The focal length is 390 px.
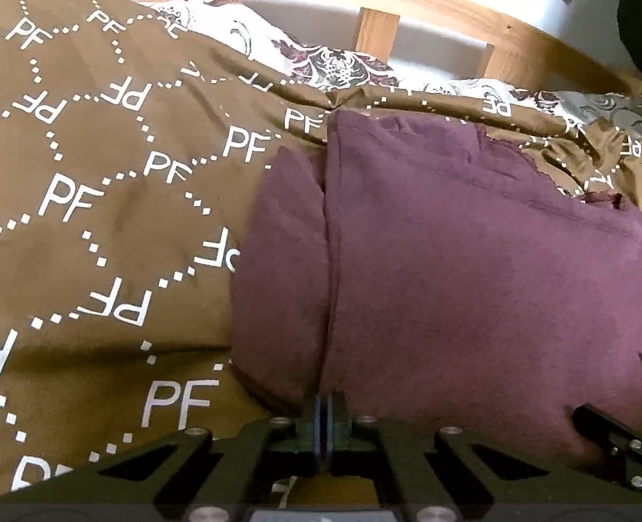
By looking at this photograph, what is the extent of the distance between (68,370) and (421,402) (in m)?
0.159

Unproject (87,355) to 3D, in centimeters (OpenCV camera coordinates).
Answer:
(-10.1, 3.8, 14.2)

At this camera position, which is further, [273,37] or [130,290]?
[273,37]

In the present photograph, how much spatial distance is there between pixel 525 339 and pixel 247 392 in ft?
0.513

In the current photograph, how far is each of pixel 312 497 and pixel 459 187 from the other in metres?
0.222

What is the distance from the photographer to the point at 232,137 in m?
0.269

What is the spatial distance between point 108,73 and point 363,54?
0.985ft

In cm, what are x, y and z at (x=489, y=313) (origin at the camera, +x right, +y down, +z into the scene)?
(9.6, 2.8, 20.5)

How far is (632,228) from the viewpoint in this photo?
11.35 inches

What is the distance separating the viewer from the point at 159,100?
24.8cm

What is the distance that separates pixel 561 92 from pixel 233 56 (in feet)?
1.467

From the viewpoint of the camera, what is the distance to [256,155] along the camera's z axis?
0.885ft

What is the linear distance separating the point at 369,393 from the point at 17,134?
242 mm

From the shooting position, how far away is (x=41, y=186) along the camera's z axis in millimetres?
169

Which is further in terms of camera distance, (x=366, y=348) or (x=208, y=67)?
(x=208, y=67)

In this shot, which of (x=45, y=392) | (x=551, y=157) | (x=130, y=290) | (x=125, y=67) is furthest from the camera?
(x=551, y=157)

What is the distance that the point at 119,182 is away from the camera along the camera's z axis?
7.95 inches

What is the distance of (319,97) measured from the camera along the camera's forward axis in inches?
13.57

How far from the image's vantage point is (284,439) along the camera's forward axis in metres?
0.095

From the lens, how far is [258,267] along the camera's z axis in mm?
202

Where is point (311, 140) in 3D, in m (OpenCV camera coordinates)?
(-0.008, -0.097, 0.301)

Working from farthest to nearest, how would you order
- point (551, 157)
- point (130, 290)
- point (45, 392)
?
point (551, 157) → point (130, 290) → point (45, 392)

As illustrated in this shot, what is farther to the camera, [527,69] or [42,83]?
[527,69]
